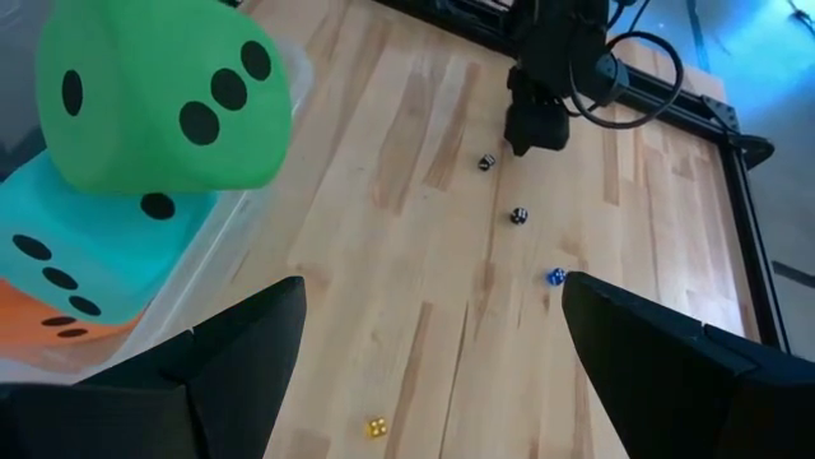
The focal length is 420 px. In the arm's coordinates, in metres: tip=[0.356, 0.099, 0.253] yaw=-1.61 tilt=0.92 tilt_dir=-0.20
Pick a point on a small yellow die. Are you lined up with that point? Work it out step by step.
Small yellow die: pixel (377, 429)
Where the gripper would land if lowered vertically: (349, 417)
Offset right in the image ≈ 0.023 m
Offset up in the image ≈ -0.007 m
Image right, in the arm's axes = (cos(yaw), sin(yaw)) = (cos(-1.61), sin(-1.61)) = (-0.039, -0.999)
Image up, in the arm's axes = (-sin(yaw), cos(yaw)) = (0.999, -0.039)
Move = offset right × image right + offset up × image up = 0.023 × (-0.039, -0.999) + (-0.007) × (0.999, -0.039) = (-0.008, -0.023) m
New position = tip + move = (0.356, 0.099) + (-0.008, -0.023) = (0.348, 0.076) m
Length of the move = √((-0.008)² + (-0.023)²) = 0.024 m
Lined up (within 0.02 m)? 0.024 ≥ 0.02, so no
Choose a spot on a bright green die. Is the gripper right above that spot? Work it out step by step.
Bright green die: pixel (162, 84)
Where the gripper would land if lowered vertically: (349, 417)
Offset right in the image ≈ -0.095 m
Offset up in the image ≈ 0.076 m
Image right, in the arm's axes = (cos(yaw), sin(yaw)) = (cos(-1.61), sin(-1.61)) = (-0.039, -0.999)
Image up, in the arm's axes = (-sin(yaw), cos(yaw)) = (0.999, -0.039)
Move = offset right × image right + offset up × image up = -0.095 × (-0.039, -0.999) + 0.076 × (0.999, -0.039) = (0.080, 0.092) m
New position = tip + move = (0.356, 0.099) + (0.080, 0.092) = (0.436, 0.191) m
Length of the move = √(0.080² + 0.092²) = 0.122 m
Lined up (within 0.02 m)? 0.122 ≥ 0.02, so no
